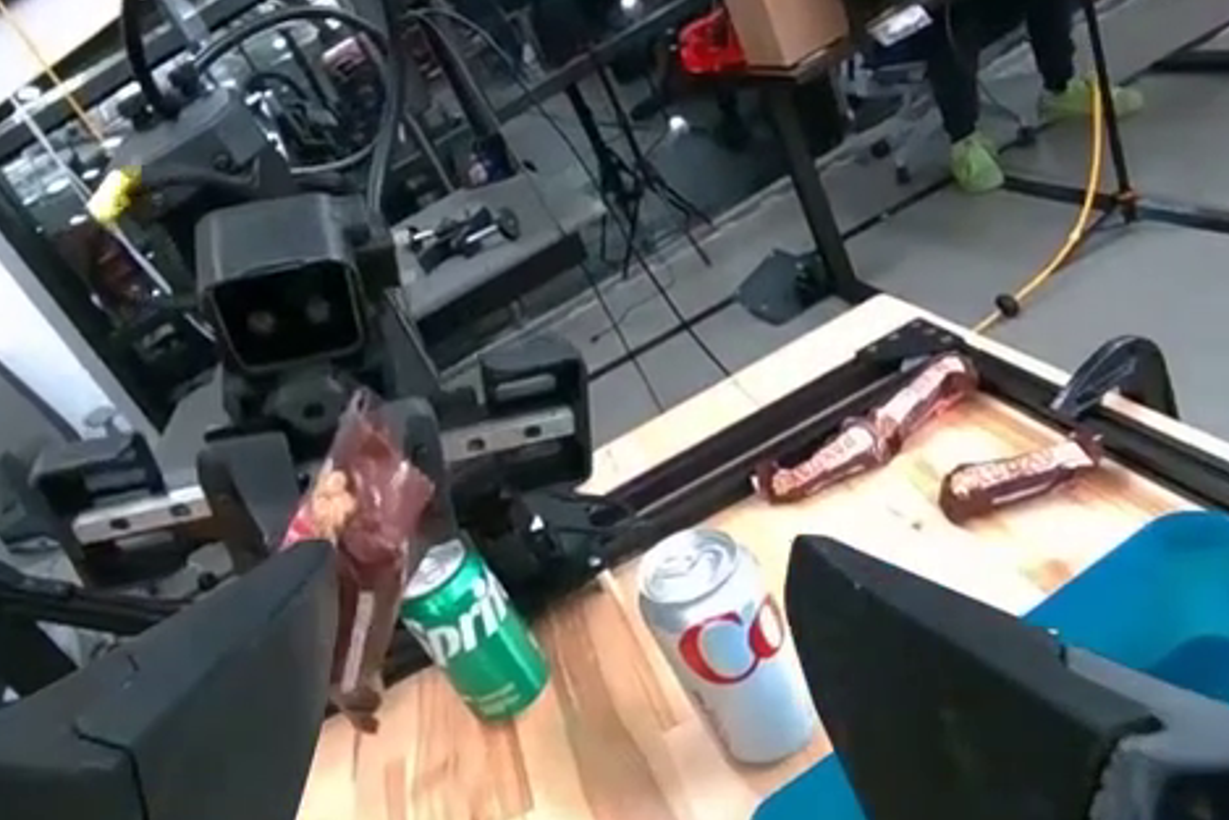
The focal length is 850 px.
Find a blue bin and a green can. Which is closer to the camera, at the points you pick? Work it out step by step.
Blue bin: pixel (1191, 606), depth ~ 39.3 cm
Green can: pixel (462, 619), depth ~ 53.8 cm
Compare the depths: 39.3 < 53.8
Closer to the camera: blue bin
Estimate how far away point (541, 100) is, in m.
3.403
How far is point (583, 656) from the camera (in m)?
0.600
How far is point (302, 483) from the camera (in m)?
0.287
